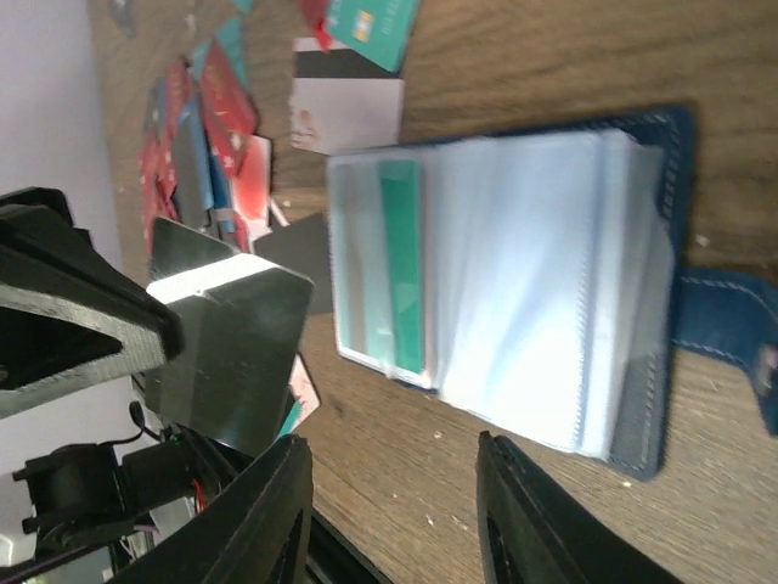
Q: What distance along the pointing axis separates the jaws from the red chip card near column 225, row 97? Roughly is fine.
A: 10 inches
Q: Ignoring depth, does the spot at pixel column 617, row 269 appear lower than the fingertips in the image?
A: no
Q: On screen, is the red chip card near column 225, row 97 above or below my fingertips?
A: above
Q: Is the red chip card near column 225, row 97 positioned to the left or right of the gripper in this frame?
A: left
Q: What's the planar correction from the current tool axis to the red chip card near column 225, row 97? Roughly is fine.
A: 4 inches to the left, 2 inches up
